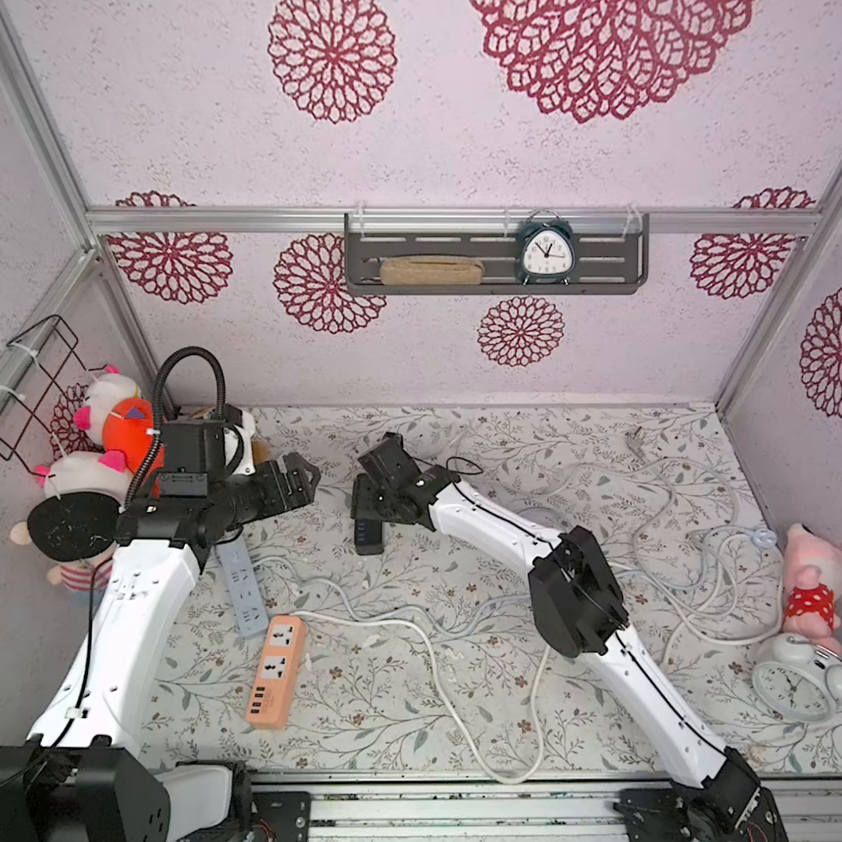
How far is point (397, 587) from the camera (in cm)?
97.9
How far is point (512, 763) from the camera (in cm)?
80.5
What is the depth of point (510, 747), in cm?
82.0
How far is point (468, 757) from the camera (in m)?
0.808
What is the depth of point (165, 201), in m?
0.938
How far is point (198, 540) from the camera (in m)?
0.556
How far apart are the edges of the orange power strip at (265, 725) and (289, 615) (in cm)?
15.7
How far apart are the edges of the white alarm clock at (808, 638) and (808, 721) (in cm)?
13.1
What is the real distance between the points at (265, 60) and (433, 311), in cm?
47.4
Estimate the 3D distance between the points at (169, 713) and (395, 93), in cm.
94.0
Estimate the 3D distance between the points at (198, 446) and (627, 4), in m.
0.764
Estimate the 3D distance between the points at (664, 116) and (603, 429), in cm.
56.6
